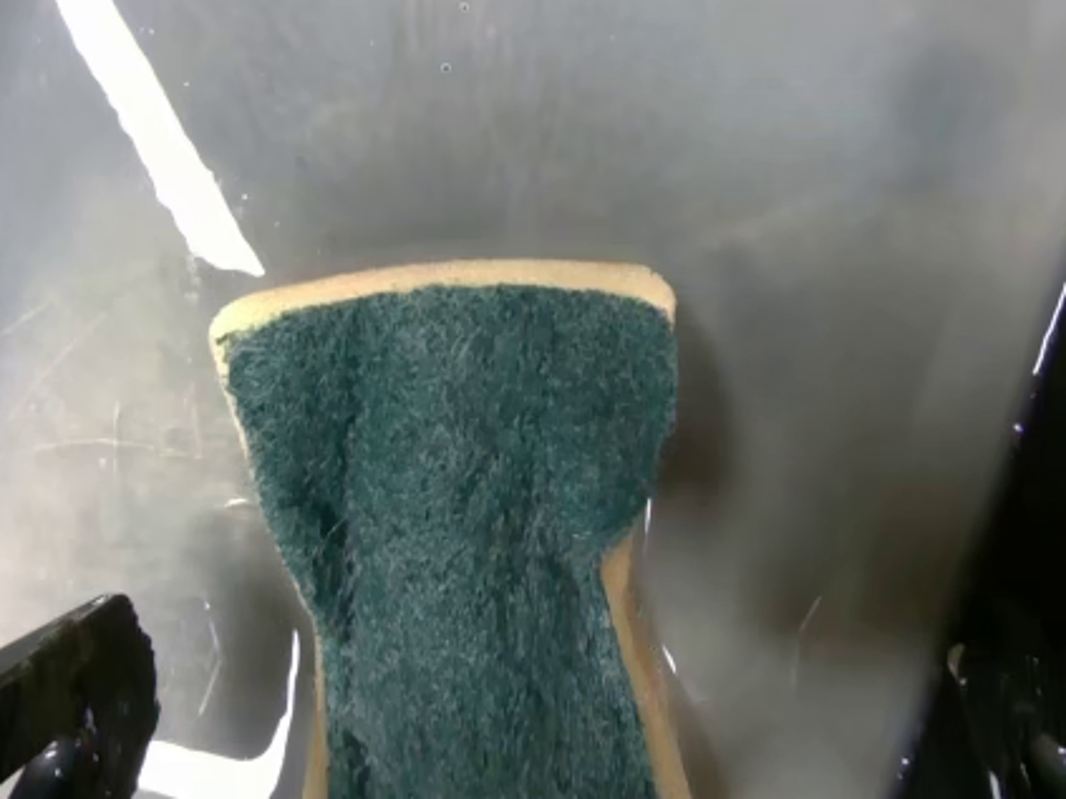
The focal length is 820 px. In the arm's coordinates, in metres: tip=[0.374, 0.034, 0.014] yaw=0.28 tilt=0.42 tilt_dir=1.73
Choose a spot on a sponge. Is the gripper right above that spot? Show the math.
Sponge: pixel (444, 523)
Going straight down, the gripper lands at: (550, 638)
Error right in the picture ≈ -0.012 m
Error up in the picture ≈ 0.016 m
Picture right, in the arm's axes = (cos(yaw), sin(yaw)) = (cos(0.28), sin(0.28)) = (0.961, 0.276)
Picture up, in the arm's axes = (-sin(yaw), cos(yaw)) = (-0.276, 0.961)
Move = error right * picture right + error up * picture up = -0.012 * (0.961, 0.276) + 0.016 * (-0.276, 0.961) = (-0.016, 0.012) m
Target = tip + move = (0.374, 0.034) + (-0.016, 0.012) = (0.358, 0.046) m
Length of the move = sqrt((-0.016)^2 + 0.012^2) = 0.02000 m
Lined up (within 0.02 m)? 0.02000 >= 0.02, so no
